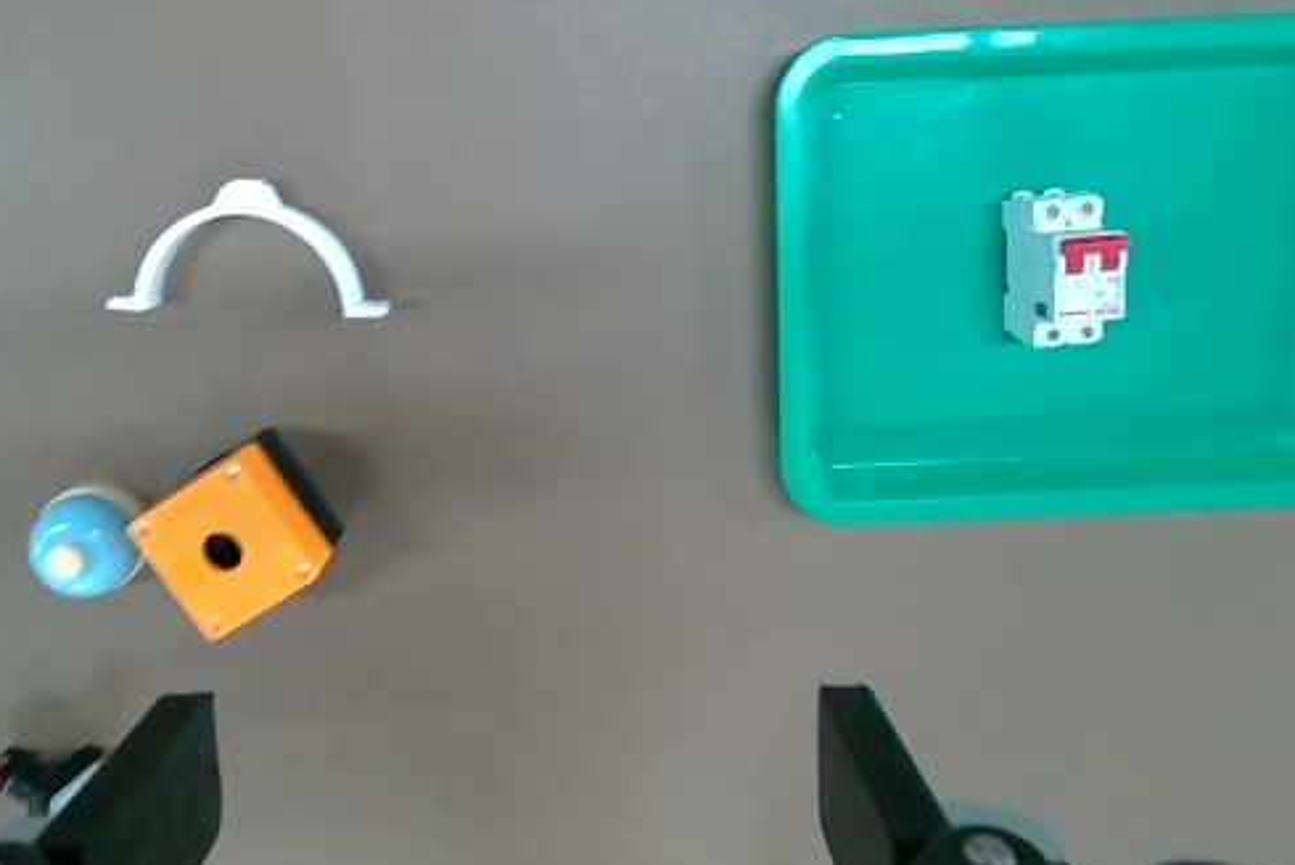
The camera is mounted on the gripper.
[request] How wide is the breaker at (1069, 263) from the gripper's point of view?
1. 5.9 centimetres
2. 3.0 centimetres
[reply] 1
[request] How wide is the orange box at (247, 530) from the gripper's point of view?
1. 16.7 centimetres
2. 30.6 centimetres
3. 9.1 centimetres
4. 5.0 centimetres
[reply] 3
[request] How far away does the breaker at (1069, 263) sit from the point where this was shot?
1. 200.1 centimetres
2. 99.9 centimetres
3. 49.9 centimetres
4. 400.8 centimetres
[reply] 3
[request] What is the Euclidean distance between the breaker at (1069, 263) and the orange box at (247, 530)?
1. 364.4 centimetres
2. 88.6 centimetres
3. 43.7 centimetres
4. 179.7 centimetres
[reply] 3
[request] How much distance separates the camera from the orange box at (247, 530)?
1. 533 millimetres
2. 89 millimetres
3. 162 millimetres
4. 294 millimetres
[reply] 1
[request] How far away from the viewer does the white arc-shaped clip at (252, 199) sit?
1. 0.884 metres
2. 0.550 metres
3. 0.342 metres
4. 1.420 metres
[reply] 2
